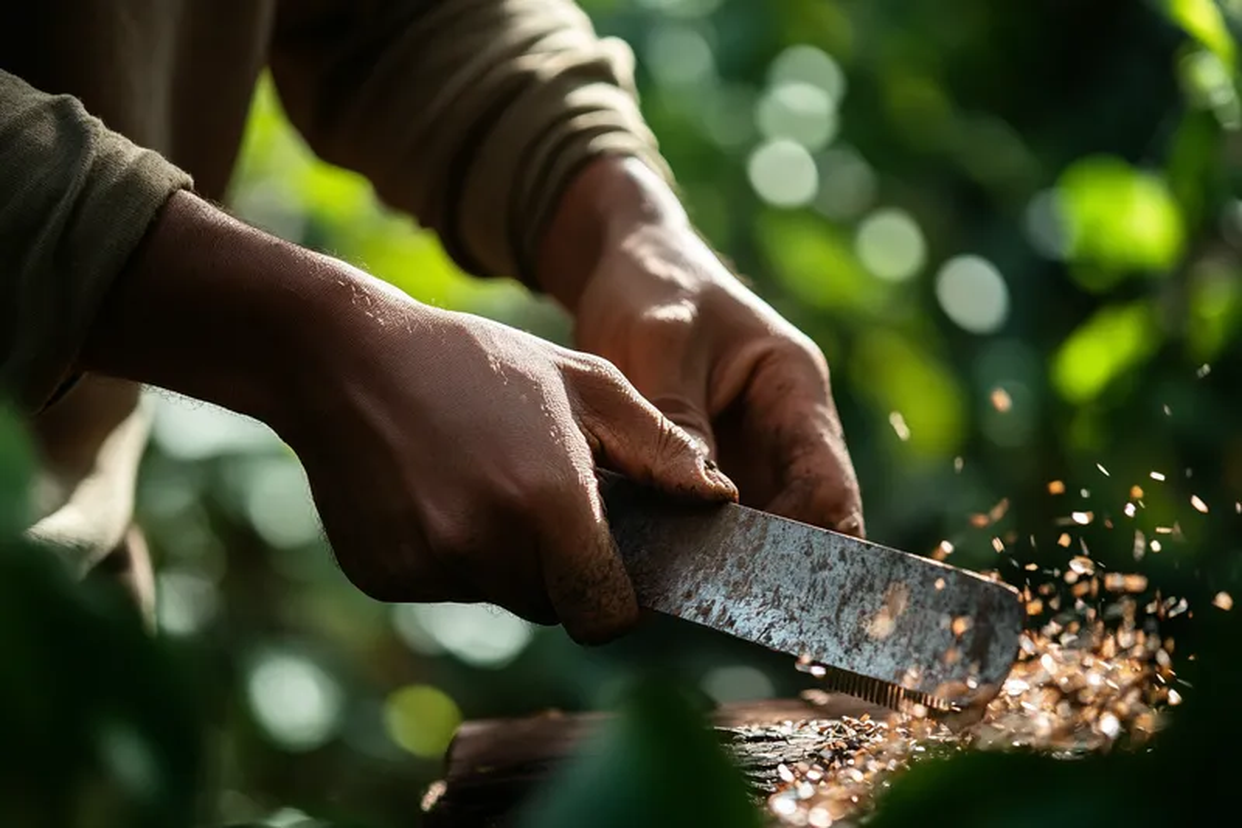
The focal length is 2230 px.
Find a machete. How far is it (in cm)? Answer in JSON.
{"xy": [820, 597], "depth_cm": 98.6}
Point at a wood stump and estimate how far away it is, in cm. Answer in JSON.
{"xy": [555, 737], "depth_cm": 118.0}
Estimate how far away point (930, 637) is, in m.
0.96
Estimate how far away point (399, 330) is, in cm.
97.1
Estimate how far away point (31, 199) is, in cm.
93.6
